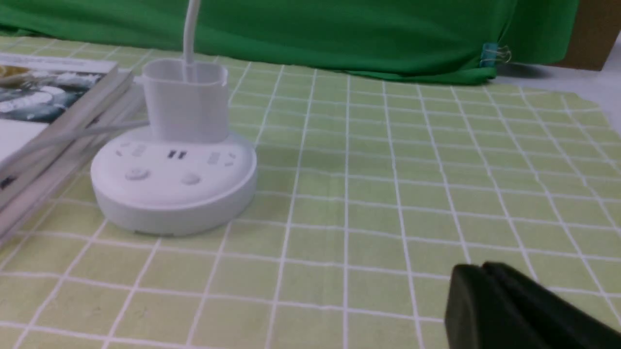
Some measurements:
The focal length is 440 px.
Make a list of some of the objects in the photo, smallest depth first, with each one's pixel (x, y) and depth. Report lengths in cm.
1. white round device: [141, 183], 34.2 cm
2. white plastic cup: [178, 110], 37.6 cm
3. green cloth: [432, 41], 61.3 cm
4. brown cardboard box: [597, 26], 67.6 cm

